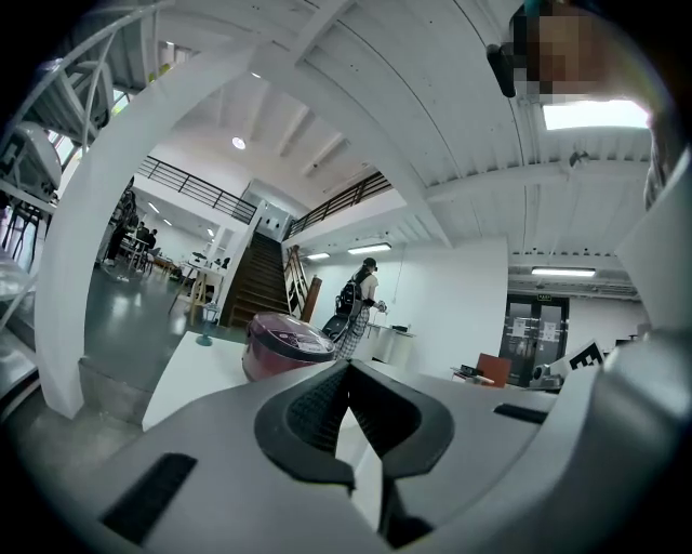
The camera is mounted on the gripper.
dist pixel (372,218) to the cooker @ (282,344)? Roughly is fine. Answer: My estimate is 2.5 m.
dist pixel (241,315) to pixel (196,234)? Roughly is fine. Answer: My estimate is 5.9 m.
dist pixel (207,173) to pixel (330,280)? Roughly is fine. Answer: My estimate is 6.5 m.
dist pixel (307,196) to pixel (268,182)? Roughly is fine. Answer: My estimate is 1.9 m.
Which one's nearer, pixel (268,182) or pixel (330,280)? Answer: Pixel (330,280), it seems.
